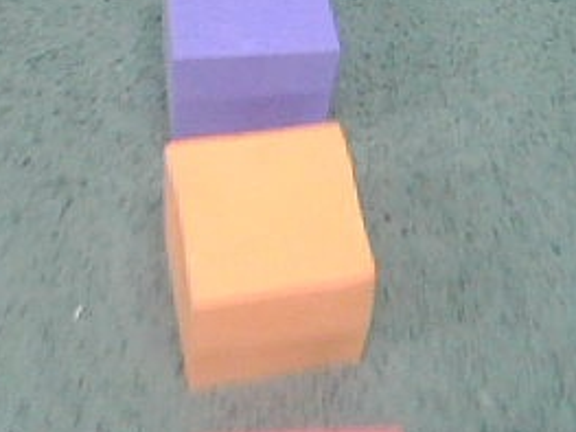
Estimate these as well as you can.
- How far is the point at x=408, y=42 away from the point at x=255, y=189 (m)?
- 0.150 m
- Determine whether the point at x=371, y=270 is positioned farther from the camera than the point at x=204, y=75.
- no
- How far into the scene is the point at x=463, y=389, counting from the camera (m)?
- 0.373 m
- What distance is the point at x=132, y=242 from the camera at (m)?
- 0.391 m
